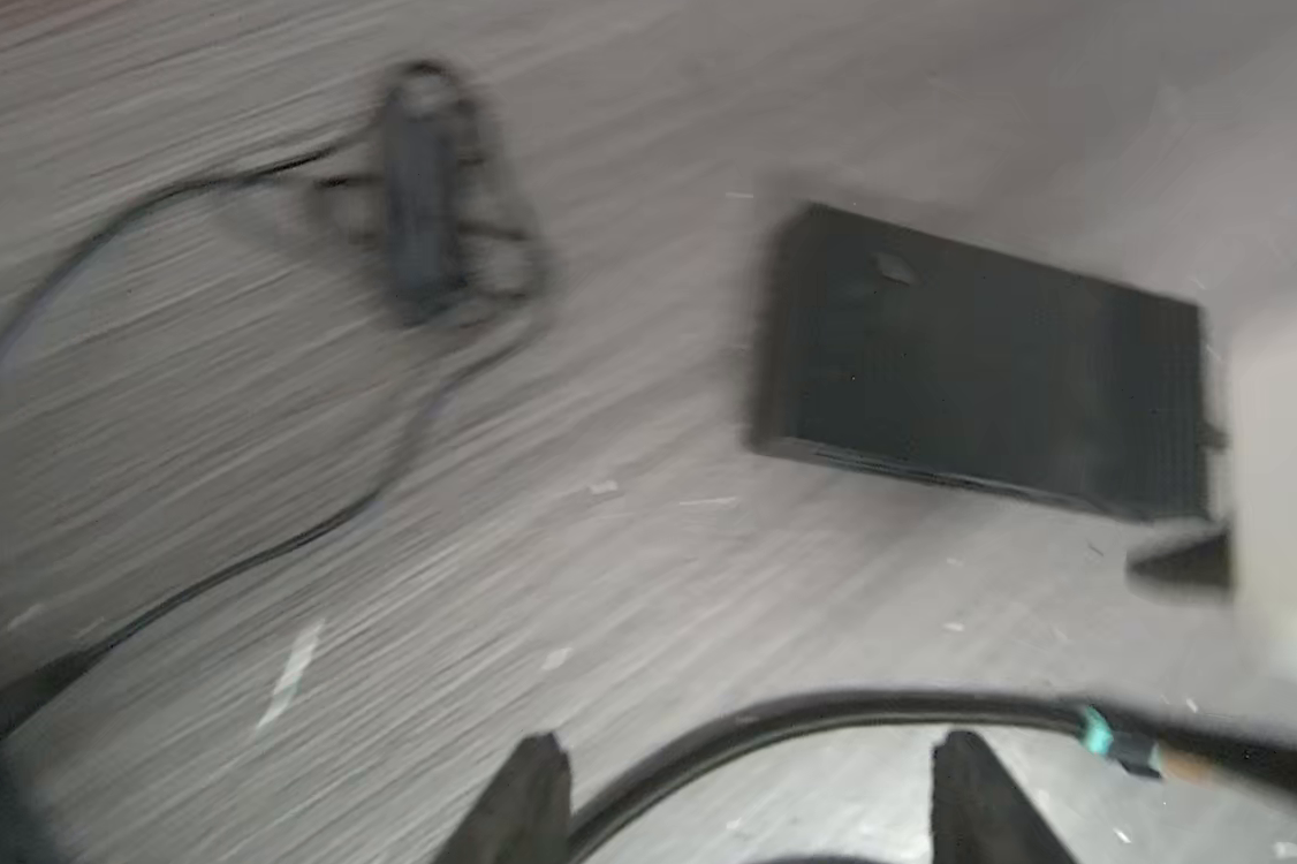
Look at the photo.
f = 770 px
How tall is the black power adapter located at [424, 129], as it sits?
1.5 cm
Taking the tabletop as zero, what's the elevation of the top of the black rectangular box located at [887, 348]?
2.8 cm
